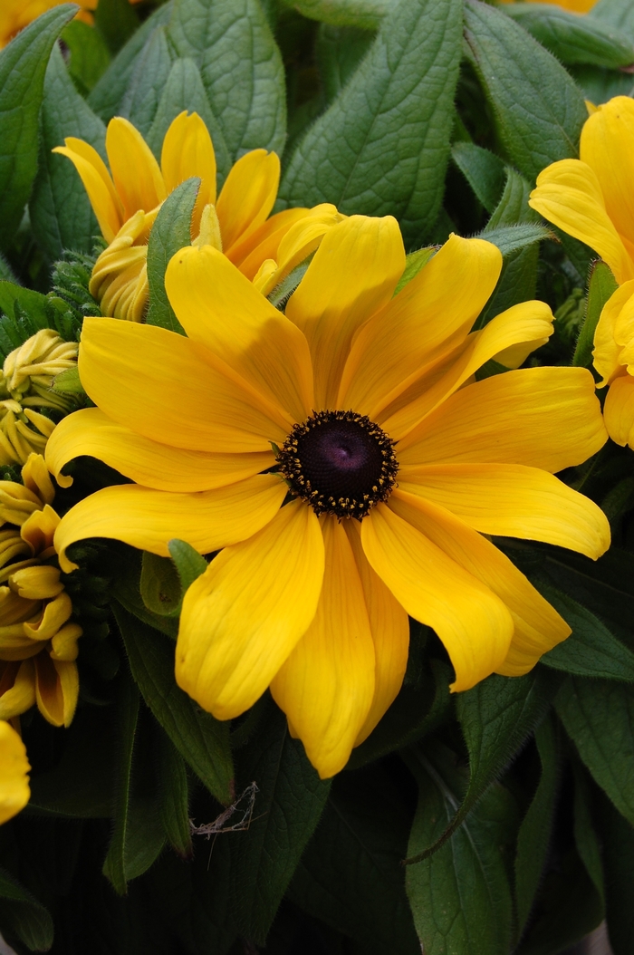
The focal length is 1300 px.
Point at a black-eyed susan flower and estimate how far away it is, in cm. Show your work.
Position in the image: (338, 476)
Edge pixels: (90, 395), (601, 552)
Size in pixels = sqrt((601 - 90)^2 + (552 - 395)^2) = 535 px
Actual size ≈ 9.0 cm
Depth = focal length * actual size / size in pixels = 1300 * 9.0 / 535 = 21.9 cm
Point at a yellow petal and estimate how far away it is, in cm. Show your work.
Position in the image: (331, 664)
Edge pixels: (321, 776), (341, 526)
Size in pixels = sqrt((341 - 321)^2 + (776 - 526)^2) = 251 px
Actual size ≈ 4.0 cm
Depth = focal length * actual size / size in pixels = 1300 * 4.0 / 251 = 20.7 cm
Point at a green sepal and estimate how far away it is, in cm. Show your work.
Position in the image: (594, 311)
Edge pixels: (579, 365), (605, 264)
Size in pixels = sqrt((605 - 579)^2 + (365 - 264)^2) = 104 px
Actual size ≈ 1.9 cm
Depth = focal length * actual size / size in pixels = 1300 * 1.9 / 104 = 23.8 cm
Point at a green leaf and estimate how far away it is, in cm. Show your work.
Position in the image: (272, 824)
Edge pixels: (255, 940), (283, 715)
Size in pixels = sqrt((283 - 255)^2 + (940 - 715)^2) = 227 px
Actual size ≈ 4.4 cm
Depth = focal length * actual size / size in pixels = 1300 * 4.4 / 227 = 25.2 cm
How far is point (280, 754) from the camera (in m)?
0.253
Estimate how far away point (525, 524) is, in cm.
21.4
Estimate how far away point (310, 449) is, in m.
0.237
